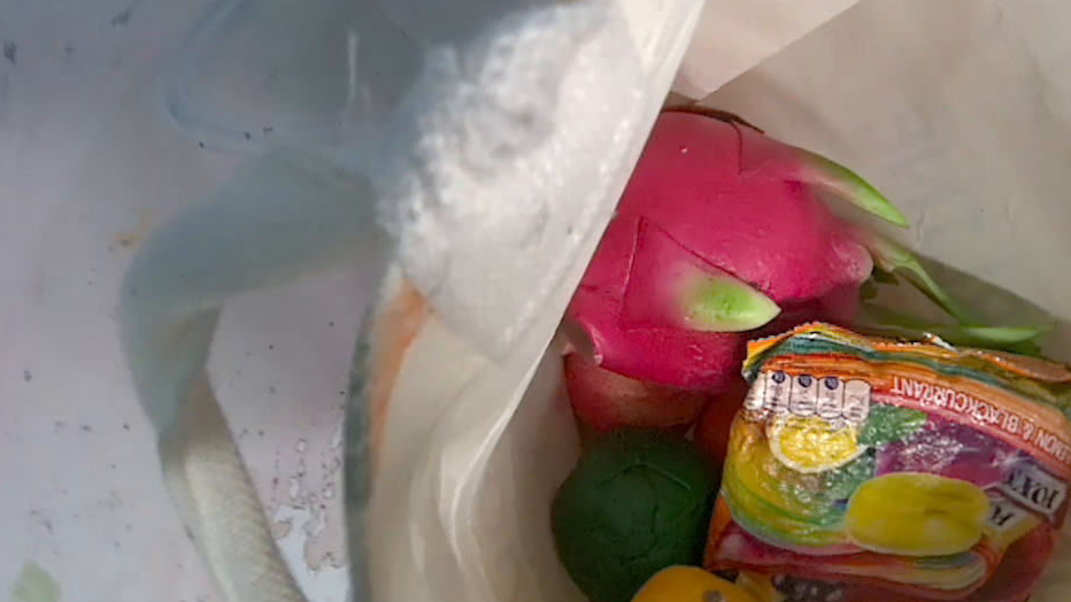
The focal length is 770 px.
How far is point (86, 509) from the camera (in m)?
0.298
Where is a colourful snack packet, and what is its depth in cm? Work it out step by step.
Pixel: (903, 460)
Edge pixels: (721, 492), (1047, 559)
Size in pixels = √((1047 − 721)² + (559 − 492)²) = 333 px
Real size ≈ 10.4 cm
Distance from the camera = focal length × real size ÷ size in pixels = 770 × 10.4 ÷ 333 = 24.0 cm
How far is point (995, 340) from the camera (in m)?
0.243
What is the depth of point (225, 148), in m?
0.332
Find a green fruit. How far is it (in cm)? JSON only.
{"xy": [634, 503], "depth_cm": 24.1}
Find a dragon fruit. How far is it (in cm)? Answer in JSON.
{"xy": [726, 254], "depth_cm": 23.0}
